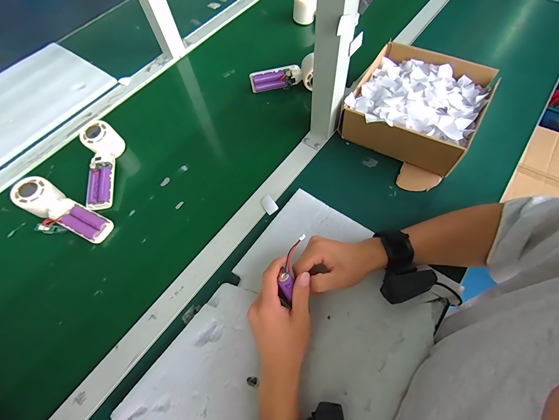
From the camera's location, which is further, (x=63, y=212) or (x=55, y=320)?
(x=63, y=212)

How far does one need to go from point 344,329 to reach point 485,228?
22.8 cm

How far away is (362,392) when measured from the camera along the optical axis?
0.336 metres

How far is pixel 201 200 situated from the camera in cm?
48.9

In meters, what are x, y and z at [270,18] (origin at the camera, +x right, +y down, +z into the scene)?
(-0.025, -0.523, 0.752)

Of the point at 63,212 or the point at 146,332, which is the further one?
the point at 63,212

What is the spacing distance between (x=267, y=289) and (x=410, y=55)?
51.5cm

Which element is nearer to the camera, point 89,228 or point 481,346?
point 481,346

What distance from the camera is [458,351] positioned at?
10.57 inches

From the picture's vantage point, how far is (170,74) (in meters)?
0.683

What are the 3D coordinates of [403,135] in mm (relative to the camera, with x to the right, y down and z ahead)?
(199, -120, 442)

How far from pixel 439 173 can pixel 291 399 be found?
408mm

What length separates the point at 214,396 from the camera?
0.342 metres

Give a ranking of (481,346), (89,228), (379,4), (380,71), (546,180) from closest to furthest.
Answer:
(481,346) < (89,228) < (380,71) < (379,4) < (546,180)

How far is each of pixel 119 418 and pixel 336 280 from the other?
0.314 metres

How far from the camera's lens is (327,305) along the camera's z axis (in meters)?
0.385

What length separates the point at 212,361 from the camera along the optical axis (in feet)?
1.184

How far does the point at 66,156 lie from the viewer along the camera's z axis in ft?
1.814

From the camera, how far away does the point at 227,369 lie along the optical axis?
356 millimetres

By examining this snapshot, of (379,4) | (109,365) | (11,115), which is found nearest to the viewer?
(109,365)

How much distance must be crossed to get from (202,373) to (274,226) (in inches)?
8.84

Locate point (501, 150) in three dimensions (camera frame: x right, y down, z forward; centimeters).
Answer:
(39.8, -10.7, 49.4)

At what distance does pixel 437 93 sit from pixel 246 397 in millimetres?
550
